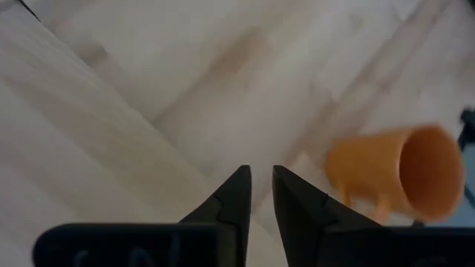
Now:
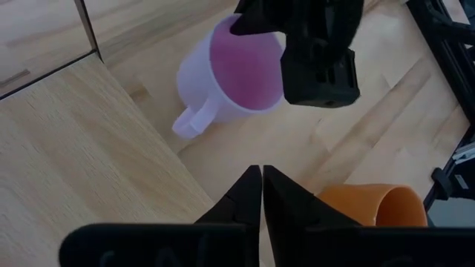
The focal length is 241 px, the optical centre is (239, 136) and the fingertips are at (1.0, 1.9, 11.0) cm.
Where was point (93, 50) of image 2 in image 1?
[15, 1]
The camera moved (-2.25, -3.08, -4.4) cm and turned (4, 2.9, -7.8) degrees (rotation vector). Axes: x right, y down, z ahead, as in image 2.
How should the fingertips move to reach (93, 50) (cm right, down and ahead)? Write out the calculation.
Same point in image 1: (15, 1)
Lens distortion: small
Corrected for the turn = (15, 1) rotated by (-4, -2.9, 7.8) degrees = (21, -13)
Parallax in x = 21 - 93 = -72 px
Pixels from centre = 21 - 239 = -218 px
Depth = (focal length * move right - pixels from centre * move ahead) / parallax = (241 * (-2.25) - (-218) * (-4.4)) / (-72) = (-542.25 - 959.2) / (-72) = -1501.45 / (-72) = 20.9 cm
Right of the camera = (x - centre x) * depth / focal length = (93 - 239) * 20.9 / 241 = -12.7 cm
Down from the camera = (y - centre y) * depth / focal length = (50 - 136) * 20.9 / 241 = -7.5 cm
Offset = (right, down, depth) - fingertips = (-12.7, -7.5, 20.9) - (1.0, 1.9, 11.0) = (-13.7, -9.4, 9.9) cm
Between the fingers? no
